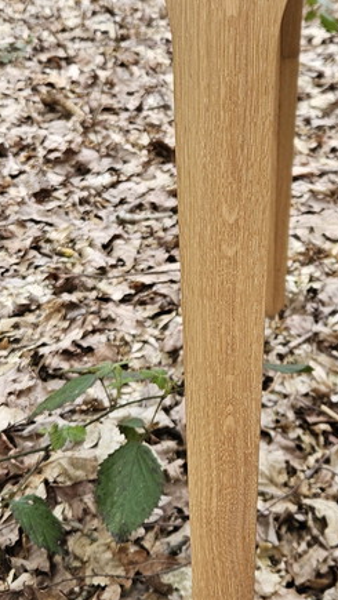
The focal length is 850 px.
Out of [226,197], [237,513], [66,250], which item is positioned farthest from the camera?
[66,250]

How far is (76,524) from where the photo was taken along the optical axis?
3.78 feet

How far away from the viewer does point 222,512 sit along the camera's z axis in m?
0.63

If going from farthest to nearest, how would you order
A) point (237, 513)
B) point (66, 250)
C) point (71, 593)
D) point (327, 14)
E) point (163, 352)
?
point (327, 14), point (66, 250), point (163, 352), point (71, 593), point (237, 513)

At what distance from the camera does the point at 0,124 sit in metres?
2.26

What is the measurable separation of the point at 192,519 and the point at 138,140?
1.68 meters

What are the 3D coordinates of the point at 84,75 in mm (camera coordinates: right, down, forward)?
(-250, -675, 2565)

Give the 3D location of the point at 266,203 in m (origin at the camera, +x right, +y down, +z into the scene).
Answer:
(0.06, -0.06, 0.55)

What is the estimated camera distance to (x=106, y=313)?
1.58 metres

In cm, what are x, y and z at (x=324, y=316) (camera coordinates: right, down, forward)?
(30, 3, 159)

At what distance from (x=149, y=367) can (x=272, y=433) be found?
0.24m

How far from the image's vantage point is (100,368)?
1.08 m

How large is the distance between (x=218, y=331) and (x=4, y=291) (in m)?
1.13

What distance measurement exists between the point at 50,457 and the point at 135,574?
0.79ft

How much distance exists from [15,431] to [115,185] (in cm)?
88

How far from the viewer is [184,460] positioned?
1.25 metres

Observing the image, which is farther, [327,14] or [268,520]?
[327,14]

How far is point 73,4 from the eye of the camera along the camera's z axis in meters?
3.14

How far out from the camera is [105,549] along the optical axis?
3.68 feet

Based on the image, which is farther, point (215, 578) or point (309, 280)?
point (309, 280)

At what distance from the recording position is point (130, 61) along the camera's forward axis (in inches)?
106

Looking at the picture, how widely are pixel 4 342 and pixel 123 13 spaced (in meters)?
1.94

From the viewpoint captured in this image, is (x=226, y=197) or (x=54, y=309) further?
(x=54, y=309)
